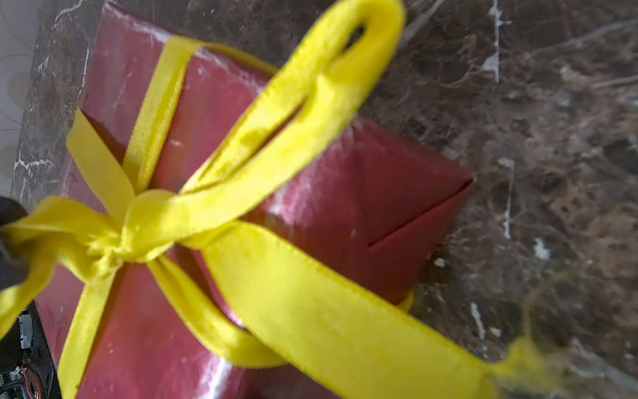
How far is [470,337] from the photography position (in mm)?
112

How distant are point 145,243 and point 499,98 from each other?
11.4 cm

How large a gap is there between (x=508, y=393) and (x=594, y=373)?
0.89 inches

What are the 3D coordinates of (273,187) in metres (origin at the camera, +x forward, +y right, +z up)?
(0.064, -0.009, 0.002)

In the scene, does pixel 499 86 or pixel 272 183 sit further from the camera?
pixel 499 86

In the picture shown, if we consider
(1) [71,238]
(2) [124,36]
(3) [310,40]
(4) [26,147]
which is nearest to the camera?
(3) [310,40]

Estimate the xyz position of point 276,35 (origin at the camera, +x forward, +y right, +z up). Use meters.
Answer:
(0.186, -0.023, 0.079)

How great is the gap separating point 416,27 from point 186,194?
11.2 centimetres

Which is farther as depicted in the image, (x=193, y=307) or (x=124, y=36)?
(x=124, y=36)

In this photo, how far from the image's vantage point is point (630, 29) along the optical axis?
102 mm

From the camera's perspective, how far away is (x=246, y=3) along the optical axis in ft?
0.670

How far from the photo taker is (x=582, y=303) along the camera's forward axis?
0.321ft

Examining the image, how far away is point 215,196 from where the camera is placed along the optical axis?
0.066 meters

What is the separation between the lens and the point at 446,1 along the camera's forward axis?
5.28 inches

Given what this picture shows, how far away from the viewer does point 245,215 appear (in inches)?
2.71

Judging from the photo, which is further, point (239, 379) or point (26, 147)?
point (26, 147)

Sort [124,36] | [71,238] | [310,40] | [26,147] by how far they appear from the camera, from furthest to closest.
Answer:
[26,147] → [124,36] → [71,238] → [310,40]

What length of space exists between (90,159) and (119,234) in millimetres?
45

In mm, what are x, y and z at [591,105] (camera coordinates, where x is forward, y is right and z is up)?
(104, 77, 24)

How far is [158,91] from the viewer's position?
9.5 centimetres

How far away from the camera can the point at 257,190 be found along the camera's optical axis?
2.51 inches
